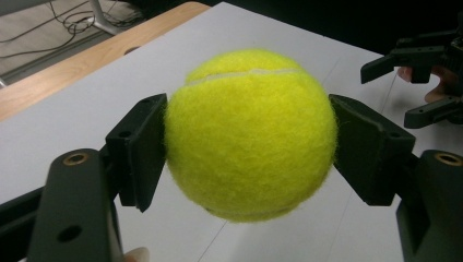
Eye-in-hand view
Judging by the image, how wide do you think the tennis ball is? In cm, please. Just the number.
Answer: 6.6
